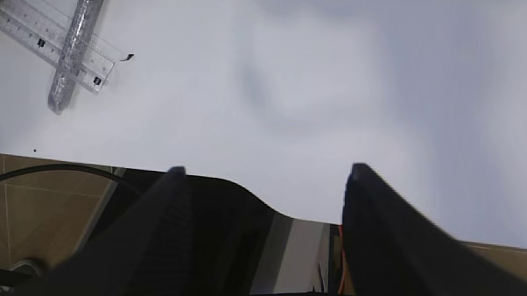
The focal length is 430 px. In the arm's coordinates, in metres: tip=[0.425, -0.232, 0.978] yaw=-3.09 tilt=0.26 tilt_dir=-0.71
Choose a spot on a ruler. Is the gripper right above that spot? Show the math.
Ruler: pixel (39, 34)
Going straight down, the gripper lands at: (311, 58)
Error right in the picture ≈ -0.199 m
Error up in the picture ≈ 0.013 m
Picture right, in the arm's axes = (cos(yaw), sin(yaw)) = (cos(-3.09), sin(-3.09)) = (-0.999, -0.052)
Picture up, in the arm's axes = (-sin(yaw), cos(yaw)) = (0.052, -0.999)
Move = error right × picture right + error up × picture up = -0.199 × (-0.999, -0.052) + 0.013 × (0.052, -0.999) = (0.199, -0.003) m
Target = tip + move = (0.425, -0.232) + (0.199, -0.003) = (0.624, -0.235) m
Length of the move = √(0.199² + (-0.003)²) = 0.199 m
Lined up (within 0.02 m)? 0.199 ≥ 0.02, so no
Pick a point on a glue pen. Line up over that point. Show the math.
Glue pen: pixel (79, 24)
Going straight down, the gripper lands at: (311, 58)
Error right in the picture ≈ -0.165 m
Error up in the picture ≈ 0.021 m
Picture right, in the arm's axes = (cos(yaw), sin(yaw)) = (cos(-3.09), sin(-3.09)) = (-0.999, -0.052)
Picture up, in the arm's axes = (-sin(yaw), cos(yaw)) = (0.052, -0.999)
Move = error right × picture right + error up × picture up = -0.165 × (-0.999, -0.052) + 0.021 × (0.052, -0.999) = (0.166, -0.012) m
Target = tip + move = (0.425, -0.232) + (0.166, -0.012) = (0.591, -0.244) m
Length of the move = √(0.166² + (-0.012)²) = 0.166 m
Lined up before moving (within 0.02 m)? 0.166 ≥ 0.02, so no
